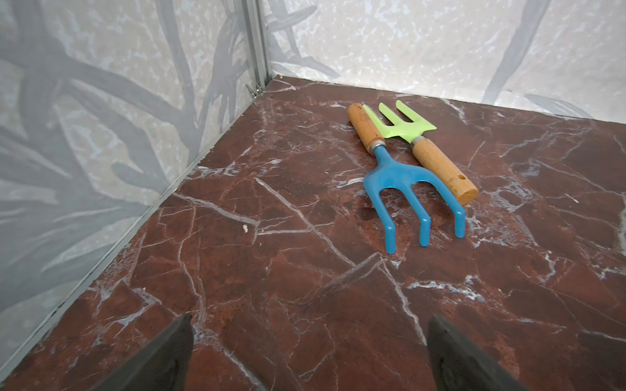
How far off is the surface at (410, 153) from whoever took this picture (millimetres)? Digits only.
285
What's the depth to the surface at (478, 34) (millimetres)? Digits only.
330
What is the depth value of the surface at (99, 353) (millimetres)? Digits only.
159
